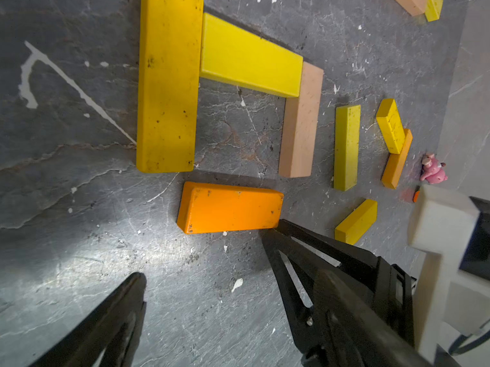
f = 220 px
Determine the distance from the orange block seen at [217, 207] to the bright yellow block seen at [346, 113].
17.2 cm
Quick check: the orange block seen at [217, 207] wider than 5.3 cm?
no
How long do you think the bright yellow block seen at [346, 113] is?
8.7 cm
Depth estimate for the bright yellow block seen at [346, 113], please.
22.5 cm
